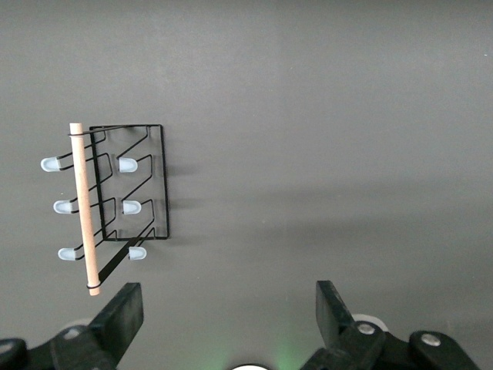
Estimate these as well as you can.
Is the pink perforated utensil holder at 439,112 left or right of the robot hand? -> no pink perforated utensil holder in this image
Compute the x-y correction (end-effector frame, no approach) needed to point the gripper at the holder at 163,186. -> 15.6 centimeters left / 3.0 centimeters up
